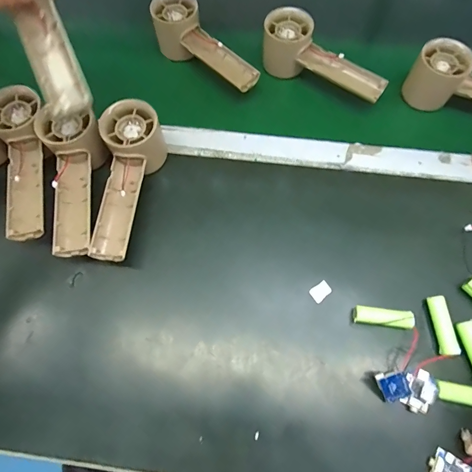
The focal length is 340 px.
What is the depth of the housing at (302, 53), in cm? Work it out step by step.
Edges: (262, 48), (388, 81)
Actual size ~ 15.5 cm
Apparent size = sqrt((388 - 262)**2 + (81 - 48)**2) = 130 px
Distance = focal length * actual size / apparent size = 340 * 15.5 / 130 = 40.5 cm
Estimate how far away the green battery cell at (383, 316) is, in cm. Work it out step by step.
Edges: (352, 314), (415, 321)
Actual size ~ 5.7 cm
Apparent size = sqrt((415 - 352)**2 + (321 - 314)**2) = 63 px
Distance = focal length * actual size / apparent size = 340 * 5.7 / 63 = 30.8 cm
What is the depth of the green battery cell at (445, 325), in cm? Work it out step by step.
Edges: (436, 295), (450, 356)
Actual size ~ 5.5 cm
Apparent size = sqrt((450 - 436)**2 + (356 - 295)**2) = 63 px
Distance = focal length * actual size / apparent size = 340 * 5.5 / 63 = 29.7 cm
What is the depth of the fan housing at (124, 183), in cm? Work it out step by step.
Edges: (135, 99), (122, 261)
Actual size ~ 16.3 cm
Apparent size = sqrt((135 - 122)**2 + (261 - 99)**2) = 163 px
Distance = focal length * actual size / apparent size = 340 * 16.3 / 163 = 34.0 cm
